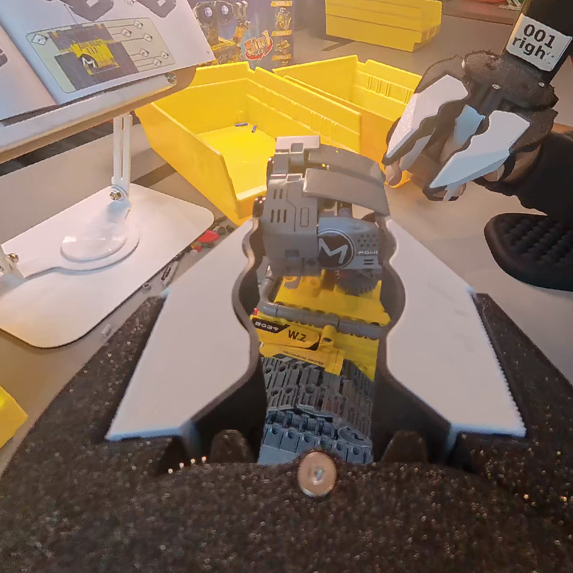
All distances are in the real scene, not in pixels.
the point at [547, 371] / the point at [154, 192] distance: 48.9 cm
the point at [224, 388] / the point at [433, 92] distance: 23.8 cm
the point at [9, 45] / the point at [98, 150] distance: 34.8 cm
